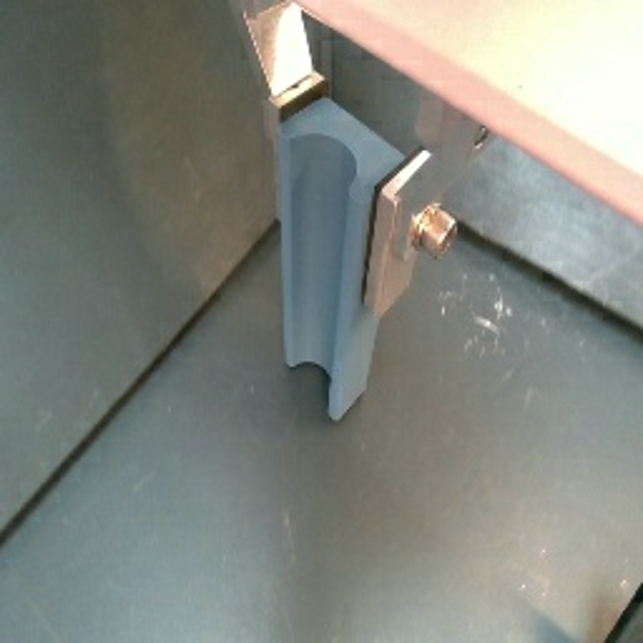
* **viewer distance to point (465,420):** 195 millimeters
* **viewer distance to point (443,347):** 215 millimeters
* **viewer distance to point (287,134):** 128 millimeters
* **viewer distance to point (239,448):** 184 millimeters
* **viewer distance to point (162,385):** 197 millimeters
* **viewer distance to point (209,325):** 215 millimeters
